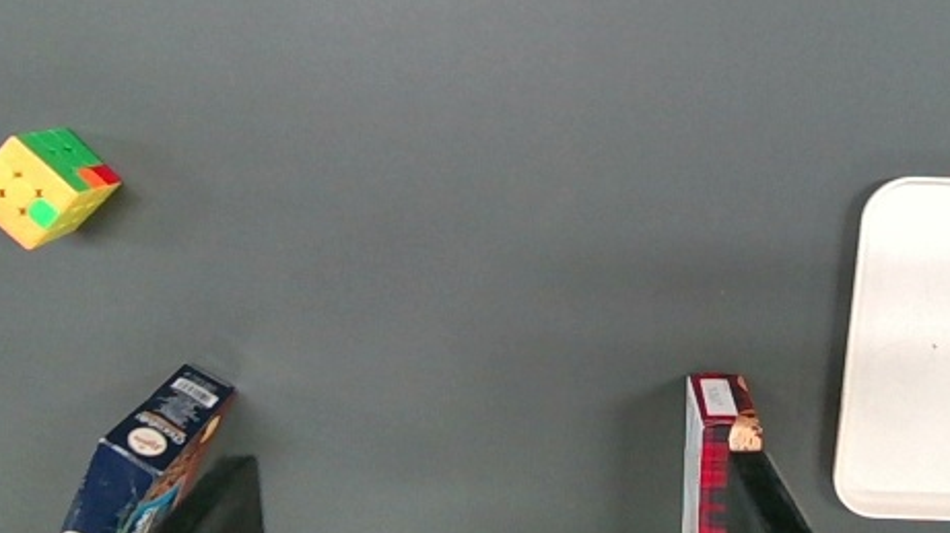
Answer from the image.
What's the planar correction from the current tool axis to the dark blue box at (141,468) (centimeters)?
Move 24 centimeters left and 17 centimeters down.
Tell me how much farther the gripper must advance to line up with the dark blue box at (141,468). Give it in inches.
That'd be 12 inches.
